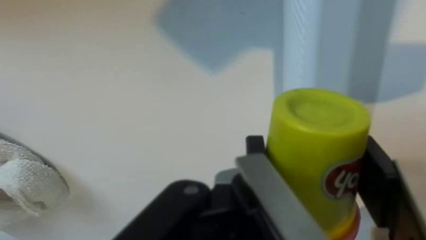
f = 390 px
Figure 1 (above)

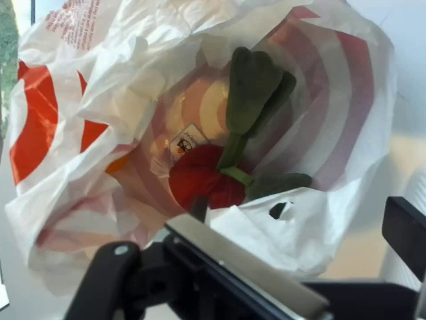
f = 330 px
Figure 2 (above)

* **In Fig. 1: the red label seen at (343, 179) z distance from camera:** 144mm
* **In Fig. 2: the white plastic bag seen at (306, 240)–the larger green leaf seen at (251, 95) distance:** 147mm
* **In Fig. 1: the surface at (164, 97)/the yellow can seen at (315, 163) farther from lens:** the surface at (164, 97)
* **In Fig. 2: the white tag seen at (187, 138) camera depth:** 388mm
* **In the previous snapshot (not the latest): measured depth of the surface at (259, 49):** 375mm
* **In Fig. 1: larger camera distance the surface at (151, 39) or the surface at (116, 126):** the surface at (116, 126)
